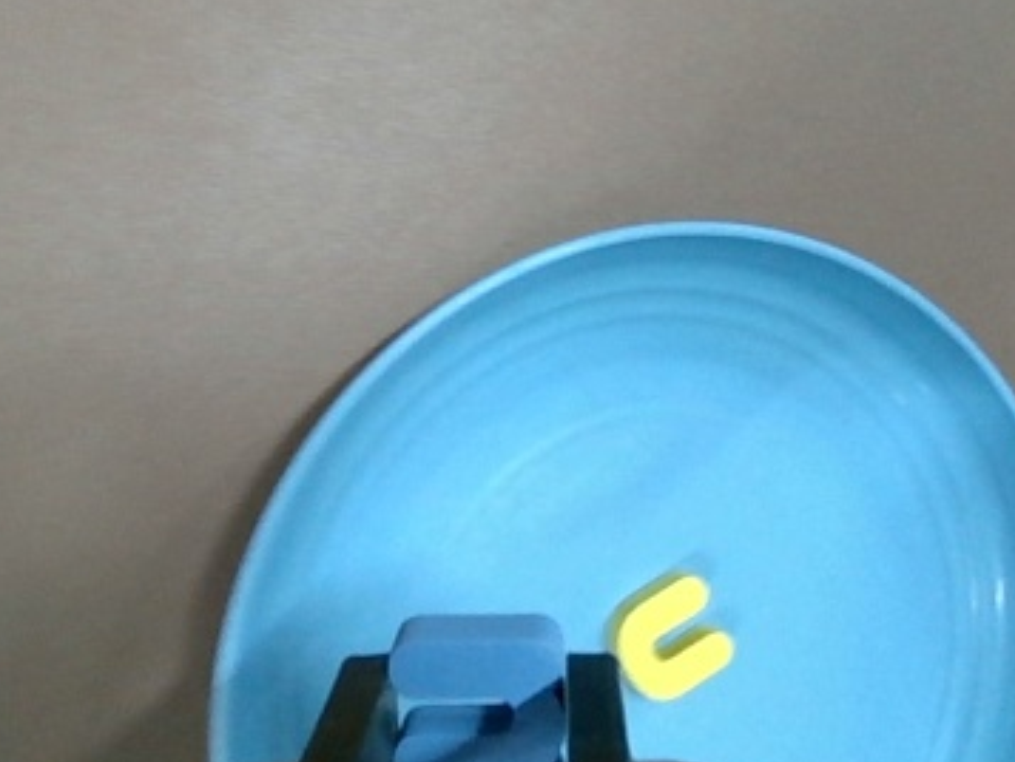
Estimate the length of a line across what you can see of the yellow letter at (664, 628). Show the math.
Physical span ≈ 2.5 cm
Edges: (643, 590), (698, 686)
Span in the image = √((698 − 643)² + (686 − 590)²) = 111 px
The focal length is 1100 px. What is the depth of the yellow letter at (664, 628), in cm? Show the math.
Depth = focal length × physical span ÷ span in the image = 1100 × 2.5 ÷ 111 = 24.8 cm
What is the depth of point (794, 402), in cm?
25.3
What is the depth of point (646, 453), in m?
0.244
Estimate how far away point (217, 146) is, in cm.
22.3
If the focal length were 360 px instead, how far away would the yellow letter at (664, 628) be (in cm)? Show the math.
Depth = focal length × physical span ÷ span in the image = 360 × 2.5 ÷ 111 = 8.1 cm
